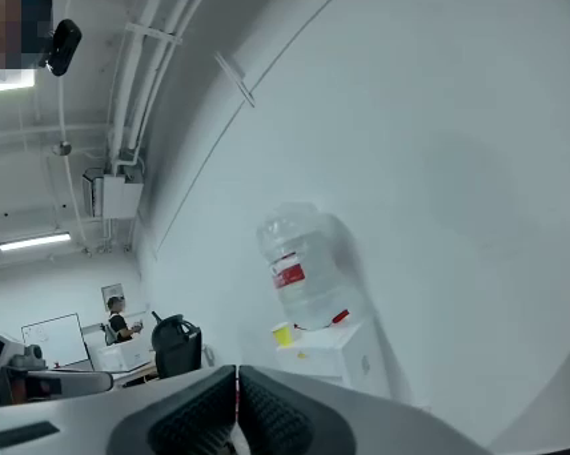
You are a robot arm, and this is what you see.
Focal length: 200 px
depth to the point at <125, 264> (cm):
357
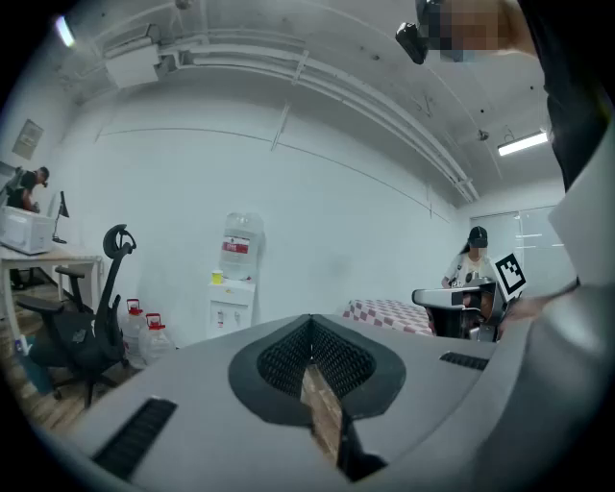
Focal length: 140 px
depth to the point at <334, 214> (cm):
140
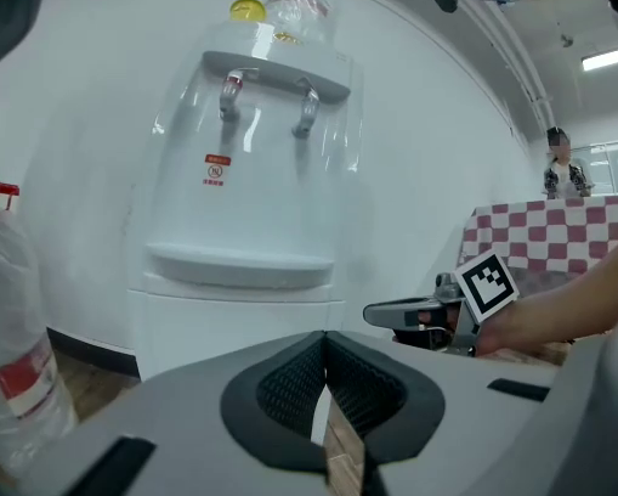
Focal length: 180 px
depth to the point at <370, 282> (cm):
62
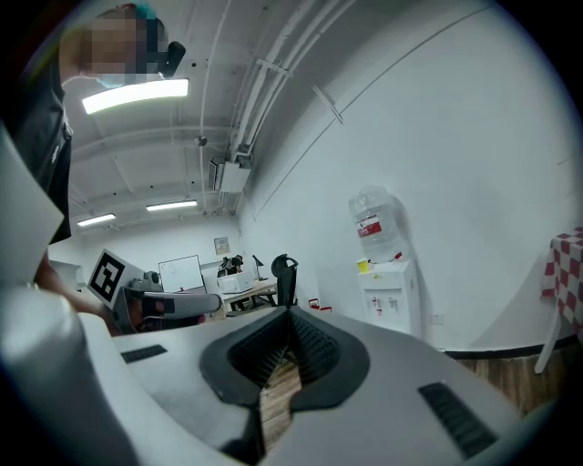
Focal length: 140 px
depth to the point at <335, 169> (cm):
117
